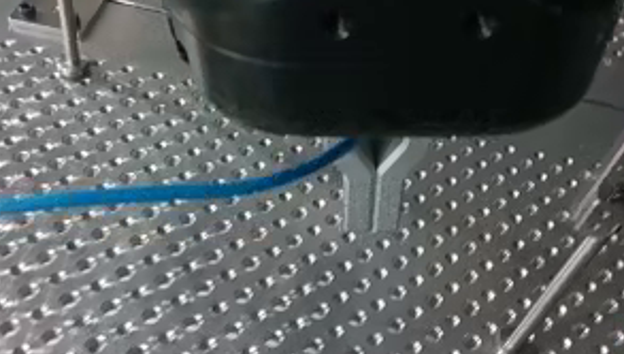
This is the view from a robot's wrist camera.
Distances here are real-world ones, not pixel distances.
how far the spot at x=284, y=263 from the spot at x=533, y=163
No need to be exact.
~19 cm.

From the spot at x=182, y=171, how far is the spot at x=133, y=135? No need to be exact.
~4 cm.

Camera distance of the spot at x=284, y=263? No need to be exact.
~35 cm.

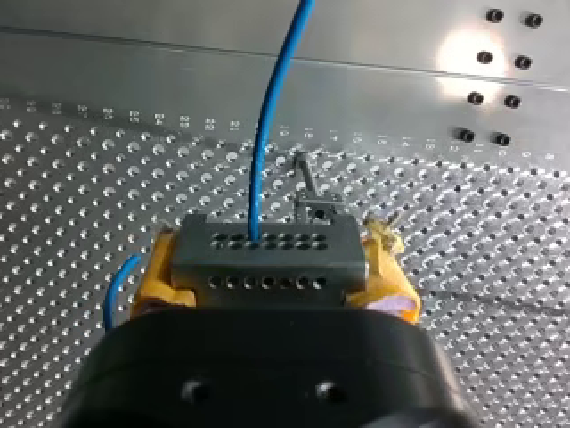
how far the spot at x=549, y=45 from the spot at x=89, y=330
No need to be exact.
~46 cm.

From the spot at x=57, y=291, how far is the spot at x=487, y=57? No need to be exact.
~41 cm.

Camera distance of the spot at x=57, y=291? No need to be exact.
~48 cm.

